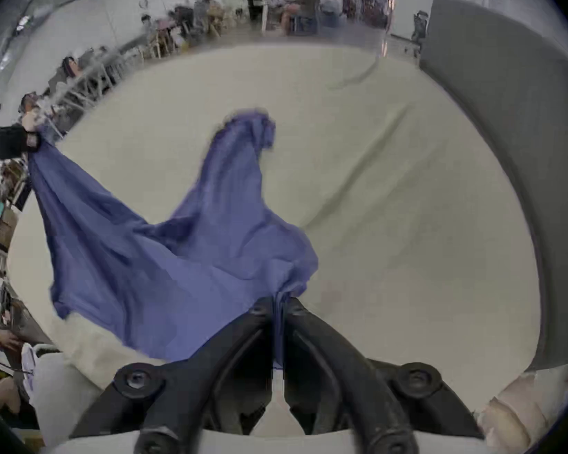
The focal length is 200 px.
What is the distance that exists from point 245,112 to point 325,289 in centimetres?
42.3

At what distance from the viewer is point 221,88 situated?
49.9cm

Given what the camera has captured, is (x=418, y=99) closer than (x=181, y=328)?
No

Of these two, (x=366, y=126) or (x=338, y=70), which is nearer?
(x=366, y=126)

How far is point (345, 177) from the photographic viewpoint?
0.325 meters

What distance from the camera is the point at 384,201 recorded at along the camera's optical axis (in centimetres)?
30.4

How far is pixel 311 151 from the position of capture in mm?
354

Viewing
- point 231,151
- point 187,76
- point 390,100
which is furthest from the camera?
point 187,76

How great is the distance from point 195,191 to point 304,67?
0.616 metres

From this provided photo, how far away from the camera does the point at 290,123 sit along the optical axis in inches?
15.55

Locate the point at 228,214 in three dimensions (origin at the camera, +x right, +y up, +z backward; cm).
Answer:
(-6.4, 1.4, -22.0)

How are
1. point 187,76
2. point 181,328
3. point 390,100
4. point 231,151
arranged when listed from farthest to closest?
point 187,76
point 390,100
point 231,151
point 181,328

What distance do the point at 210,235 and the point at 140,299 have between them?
0.163m

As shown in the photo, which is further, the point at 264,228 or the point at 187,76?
the point at 187,76

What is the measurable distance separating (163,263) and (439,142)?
2.155 ft

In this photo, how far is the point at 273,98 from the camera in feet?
1.468

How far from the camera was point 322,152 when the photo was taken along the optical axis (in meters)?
0.352

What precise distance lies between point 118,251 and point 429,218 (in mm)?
550

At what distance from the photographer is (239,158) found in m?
0.344

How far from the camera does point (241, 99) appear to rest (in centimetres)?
45.4

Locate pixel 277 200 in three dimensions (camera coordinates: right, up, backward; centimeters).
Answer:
(-1.0, 4.2, -31.1)

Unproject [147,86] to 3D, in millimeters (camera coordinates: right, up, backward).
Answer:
(-656, 667, -621)

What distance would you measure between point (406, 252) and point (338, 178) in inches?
6.58
